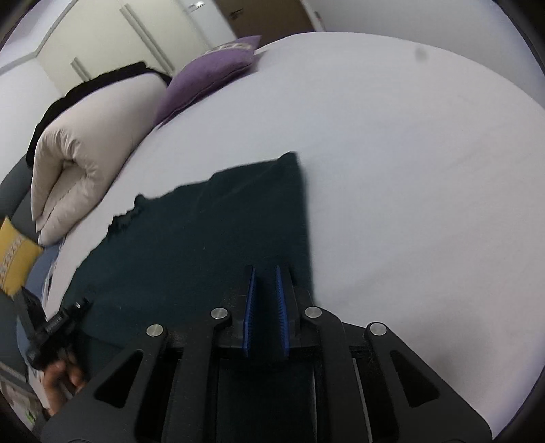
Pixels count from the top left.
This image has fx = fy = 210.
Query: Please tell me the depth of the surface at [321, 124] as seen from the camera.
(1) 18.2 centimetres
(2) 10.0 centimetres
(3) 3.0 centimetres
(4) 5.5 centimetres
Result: (1)
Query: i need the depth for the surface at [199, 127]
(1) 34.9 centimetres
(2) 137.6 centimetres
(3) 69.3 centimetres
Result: (1)
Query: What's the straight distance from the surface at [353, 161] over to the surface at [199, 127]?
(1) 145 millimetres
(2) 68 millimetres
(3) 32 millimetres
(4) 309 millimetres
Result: (4)
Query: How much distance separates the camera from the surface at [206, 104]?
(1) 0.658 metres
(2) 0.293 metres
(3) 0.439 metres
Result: (3)
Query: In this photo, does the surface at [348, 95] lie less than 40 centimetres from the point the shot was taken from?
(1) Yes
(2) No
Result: (1)
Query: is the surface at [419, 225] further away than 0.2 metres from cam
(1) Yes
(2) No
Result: (2)
